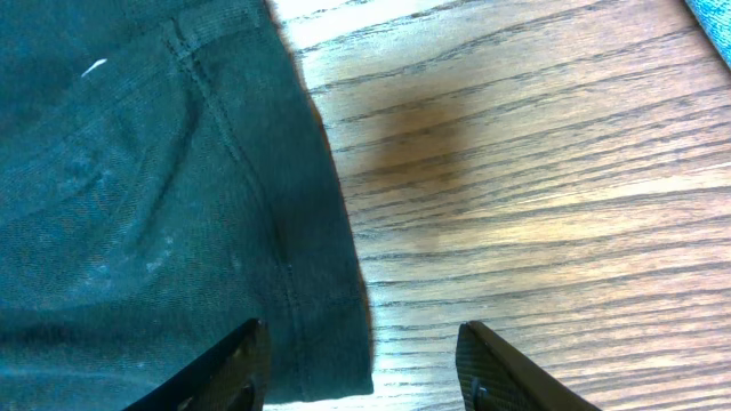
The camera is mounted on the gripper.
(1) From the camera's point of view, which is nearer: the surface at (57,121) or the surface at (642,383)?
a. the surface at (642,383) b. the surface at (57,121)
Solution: b
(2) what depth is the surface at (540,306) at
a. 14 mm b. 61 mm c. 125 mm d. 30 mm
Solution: c
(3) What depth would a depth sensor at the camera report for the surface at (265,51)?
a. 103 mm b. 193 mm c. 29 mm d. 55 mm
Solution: a
